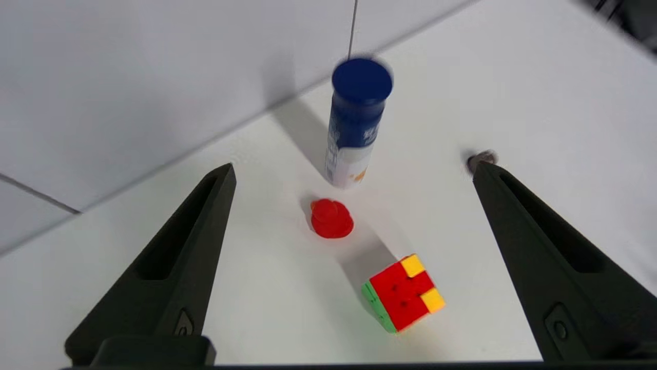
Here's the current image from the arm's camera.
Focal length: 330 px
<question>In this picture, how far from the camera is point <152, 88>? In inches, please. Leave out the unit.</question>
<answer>12.5</answer>
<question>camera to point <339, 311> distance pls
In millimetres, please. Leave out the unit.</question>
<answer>360</answer>
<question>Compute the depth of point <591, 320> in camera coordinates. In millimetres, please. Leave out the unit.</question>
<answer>67</answer>
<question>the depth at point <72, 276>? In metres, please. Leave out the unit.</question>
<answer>0.365</answer>
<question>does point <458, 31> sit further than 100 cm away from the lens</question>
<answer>no</answer>
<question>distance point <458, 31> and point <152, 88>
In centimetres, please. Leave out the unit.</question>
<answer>47.3</answer>
